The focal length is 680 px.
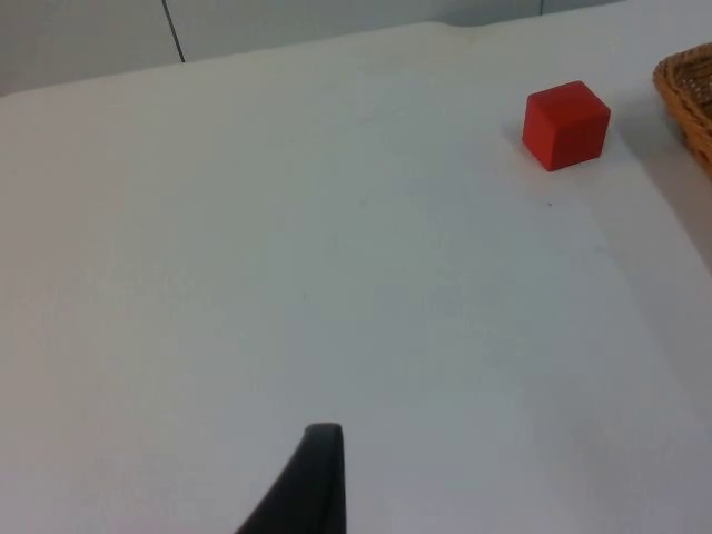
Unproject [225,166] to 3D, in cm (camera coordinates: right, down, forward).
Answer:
(-12.2, -10.2, 61.5)

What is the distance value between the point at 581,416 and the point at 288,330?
205 millimetres

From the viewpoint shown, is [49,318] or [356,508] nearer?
[356,508]

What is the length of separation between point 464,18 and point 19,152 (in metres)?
0.481

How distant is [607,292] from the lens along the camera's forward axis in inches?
19.31

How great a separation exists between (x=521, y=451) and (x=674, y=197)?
0.262 meters

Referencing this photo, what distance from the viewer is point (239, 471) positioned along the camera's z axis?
422 mm

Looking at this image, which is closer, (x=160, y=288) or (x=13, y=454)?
(x=13, y=454)

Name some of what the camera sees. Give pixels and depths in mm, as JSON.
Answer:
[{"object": "red cube", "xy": [567, 125], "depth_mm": 545}]

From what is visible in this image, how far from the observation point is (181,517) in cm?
40.5

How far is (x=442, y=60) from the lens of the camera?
2.295 ft

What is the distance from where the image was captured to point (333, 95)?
0.675m

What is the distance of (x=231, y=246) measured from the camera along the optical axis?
1.800 feet

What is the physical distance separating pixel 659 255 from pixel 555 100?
5.99 inches

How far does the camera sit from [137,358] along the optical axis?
19.03 inches

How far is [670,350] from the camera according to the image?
0.456 m

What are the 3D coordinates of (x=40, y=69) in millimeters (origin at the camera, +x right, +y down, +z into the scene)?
(-330, -217, 712)

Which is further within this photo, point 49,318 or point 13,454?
point 49,318
